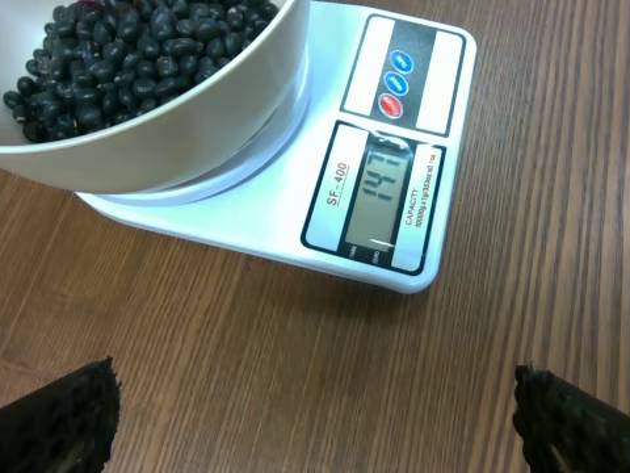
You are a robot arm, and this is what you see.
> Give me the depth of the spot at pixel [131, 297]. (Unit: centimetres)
22 centimetres
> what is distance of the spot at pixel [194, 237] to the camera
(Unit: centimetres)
20 centimetres
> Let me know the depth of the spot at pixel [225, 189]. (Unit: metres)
0.20 metres
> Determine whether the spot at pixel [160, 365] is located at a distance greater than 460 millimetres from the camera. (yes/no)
no
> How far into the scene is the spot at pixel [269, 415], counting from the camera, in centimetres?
19 centimetres
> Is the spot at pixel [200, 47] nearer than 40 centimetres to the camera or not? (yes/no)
yes
